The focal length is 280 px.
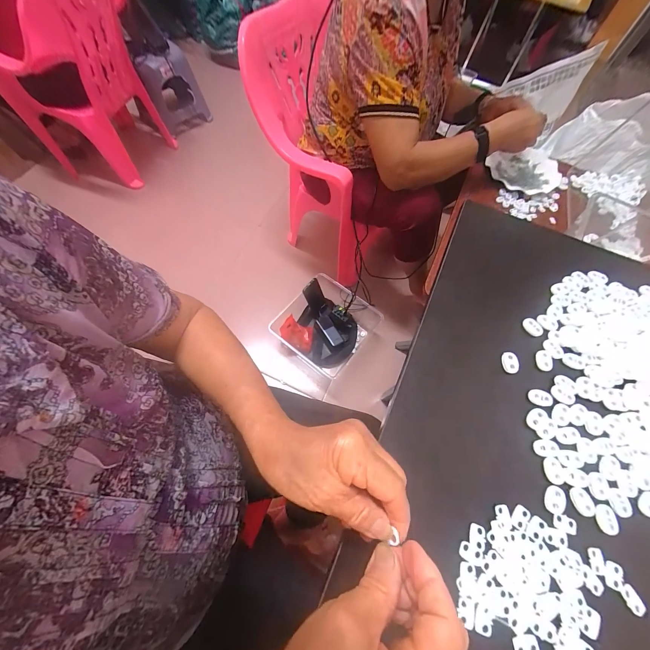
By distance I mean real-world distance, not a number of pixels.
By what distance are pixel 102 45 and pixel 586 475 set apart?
183.7cm

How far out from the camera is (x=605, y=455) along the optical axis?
27.0 centimetres

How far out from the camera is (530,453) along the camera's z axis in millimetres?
273

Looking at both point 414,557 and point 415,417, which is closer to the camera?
point 414,557

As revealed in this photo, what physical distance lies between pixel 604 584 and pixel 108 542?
392 mm

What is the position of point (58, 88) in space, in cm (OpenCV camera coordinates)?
(-101.1, -89.8, 107.4)

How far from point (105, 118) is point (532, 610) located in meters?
1.867

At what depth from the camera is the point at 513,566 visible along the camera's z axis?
0.769 ft

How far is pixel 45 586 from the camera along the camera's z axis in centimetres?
16.9

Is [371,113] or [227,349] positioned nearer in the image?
[227,349]

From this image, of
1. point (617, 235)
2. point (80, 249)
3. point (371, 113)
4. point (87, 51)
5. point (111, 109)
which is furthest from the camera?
point (111, 109)

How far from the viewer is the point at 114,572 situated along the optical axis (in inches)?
8.05

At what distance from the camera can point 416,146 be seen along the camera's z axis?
63.0 cm

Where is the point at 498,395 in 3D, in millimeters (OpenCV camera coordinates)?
(181, 73, 294)

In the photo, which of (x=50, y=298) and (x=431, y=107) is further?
(x=431, y=107)

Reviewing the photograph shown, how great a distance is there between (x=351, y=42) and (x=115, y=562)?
92.4 cm

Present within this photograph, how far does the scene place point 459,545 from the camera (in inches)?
9.42

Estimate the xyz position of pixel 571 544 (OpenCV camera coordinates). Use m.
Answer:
(0.211, 0.189, 0.243)

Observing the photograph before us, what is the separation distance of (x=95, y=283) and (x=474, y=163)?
78.4 centimetres

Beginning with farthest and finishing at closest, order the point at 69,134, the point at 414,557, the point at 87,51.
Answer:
the point at 69,134
the point at 87,51
the point at 414,557

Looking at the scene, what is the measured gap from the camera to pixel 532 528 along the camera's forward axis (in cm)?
24.6

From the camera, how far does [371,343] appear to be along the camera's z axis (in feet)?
3.767

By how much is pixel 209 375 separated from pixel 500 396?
0.299 m
